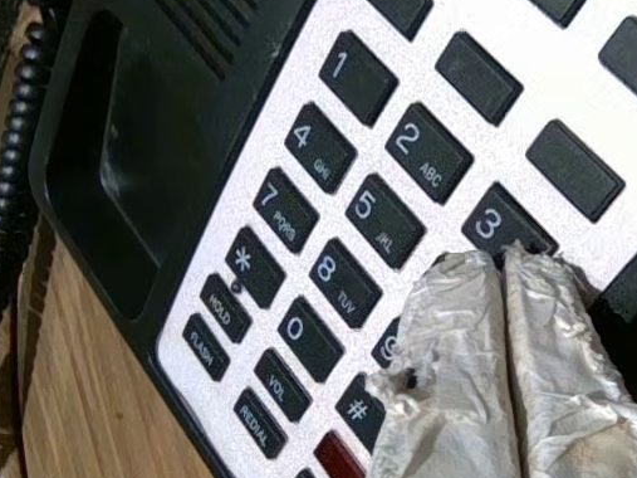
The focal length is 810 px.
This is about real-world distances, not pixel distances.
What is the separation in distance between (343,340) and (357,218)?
0.025 m

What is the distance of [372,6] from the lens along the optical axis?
5.99 inches

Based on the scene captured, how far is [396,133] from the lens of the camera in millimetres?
151

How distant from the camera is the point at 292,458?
172 millimetres

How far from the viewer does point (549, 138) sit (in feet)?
0.423

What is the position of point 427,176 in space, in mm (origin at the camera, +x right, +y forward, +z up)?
(20, 148, 11)

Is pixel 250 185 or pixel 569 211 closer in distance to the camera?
pixel 569 211

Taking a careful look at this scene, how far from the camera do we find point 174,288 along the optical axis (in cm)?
19.8

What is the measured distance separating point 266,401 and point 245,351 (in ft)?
0.041

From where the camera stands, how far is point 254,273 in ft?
0.590

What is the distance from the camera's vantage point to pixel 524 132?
134 millimetres

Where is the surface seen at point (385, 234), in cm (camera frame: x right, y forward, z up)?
(1.3, 15.5, 0.1)

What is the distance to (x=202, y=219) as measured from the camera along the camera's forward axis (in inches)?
7.51

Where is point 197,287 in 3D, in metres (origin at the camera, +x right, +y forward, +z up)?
(-0.027, 0.192, -0.012)

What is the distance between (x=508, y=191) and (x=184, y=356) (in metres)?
0.093

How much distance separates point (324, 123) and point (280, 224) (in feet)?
0.079

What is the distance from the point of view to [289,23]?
0.545ft

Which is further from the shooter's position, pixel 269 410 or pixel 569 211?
pixel 269 410

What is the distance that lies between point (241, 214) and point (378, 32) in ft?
0.171
